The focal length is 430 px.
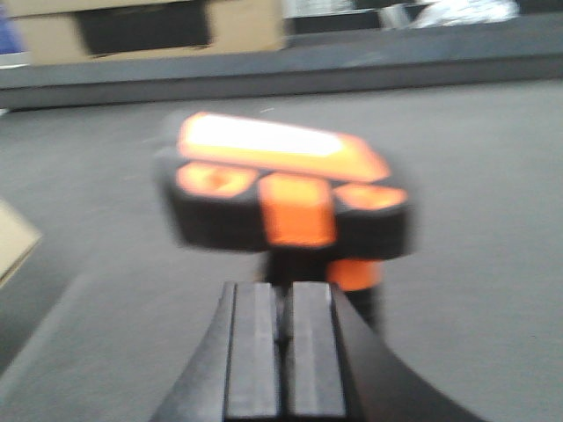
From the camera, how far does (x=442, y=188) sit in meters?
0.47

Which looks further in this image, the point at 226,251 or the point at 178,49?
the point at 178,49

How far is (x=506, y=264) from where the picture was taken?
0.36 metres

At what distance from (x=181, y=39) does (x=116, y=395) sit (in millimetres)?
629

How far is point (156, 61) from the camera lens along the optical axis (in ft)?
2.50

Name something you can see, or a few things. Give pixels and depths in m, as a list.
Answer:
- centre-frame scanner gun (286, 199): 0.154 m

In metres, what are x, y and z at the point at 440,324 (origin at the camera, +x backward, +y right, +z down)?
(-0.308, 0.113, 0.090)

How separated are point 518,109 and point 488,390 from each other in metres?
0.50

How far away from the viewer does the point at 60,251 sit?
1.398 feet

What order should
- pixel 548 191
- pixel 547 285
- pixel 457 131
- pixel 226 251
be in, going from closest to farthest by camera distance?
pixel 226 251
pixel 547 285
pixel 548 191
pixel 457 131

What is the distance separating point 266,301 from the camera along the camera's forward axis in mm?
105

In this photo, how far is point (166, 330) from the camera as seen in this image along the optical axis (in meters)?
0.33

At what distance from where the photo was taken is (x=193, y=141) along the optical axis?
0.552ft

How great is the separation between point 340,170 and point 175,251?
280 millimetres

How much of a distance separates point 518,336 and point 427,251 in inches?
4.00

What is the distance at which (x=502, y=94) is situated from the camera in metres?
0.70

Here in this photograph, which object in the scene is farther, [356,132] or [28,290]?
[356,132]

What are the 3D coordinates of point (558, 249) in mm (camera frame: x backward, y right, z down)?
(-366, 233, 43)
